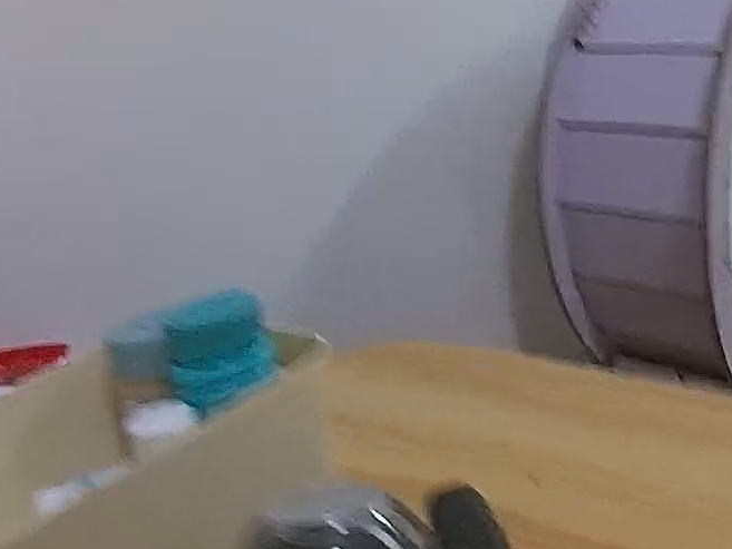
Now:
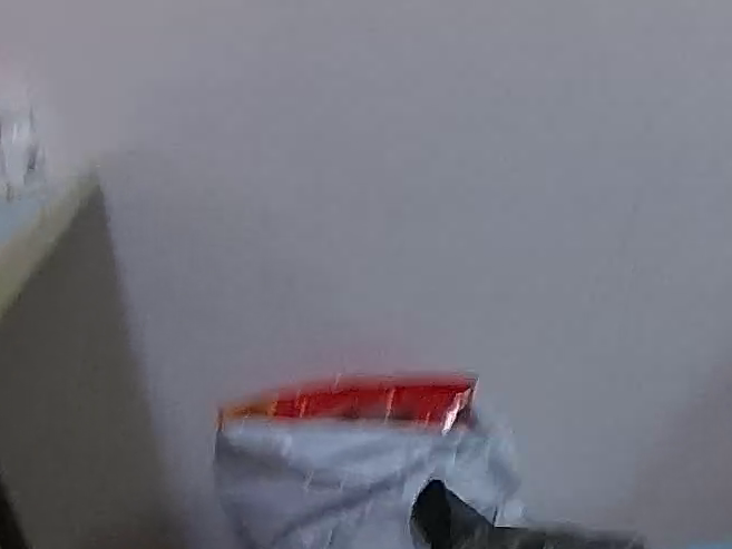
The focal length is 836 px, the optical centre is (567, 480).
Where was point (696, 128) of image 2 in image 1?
[238, 110]
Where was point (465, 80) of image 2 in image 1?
[43, 93]
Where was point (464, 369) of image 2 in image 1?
[61, 339]
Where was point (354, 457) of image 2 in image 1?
out of view
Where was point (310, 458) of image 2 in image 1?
out of view
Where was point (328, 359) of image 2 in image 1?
out of view
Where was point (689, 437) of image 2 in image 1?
hidden
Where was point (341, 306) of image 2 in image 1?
out of view
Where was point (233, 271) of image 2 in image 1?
out of view
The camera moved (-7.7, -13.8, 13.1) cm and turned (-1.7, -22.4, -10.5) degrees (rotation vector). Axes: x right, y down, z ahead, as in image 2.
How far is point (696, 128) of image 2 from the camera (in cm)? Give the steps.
In image 1: (238, 110)
Lens distortion: too large to triangulate
Estimated depth: about 76.4 cm
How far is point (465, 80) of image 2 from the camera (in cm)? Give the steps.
In image 1: (43, 93)
Lens distortion: too large to triangulate
Estimated depth: about 64.7 cm
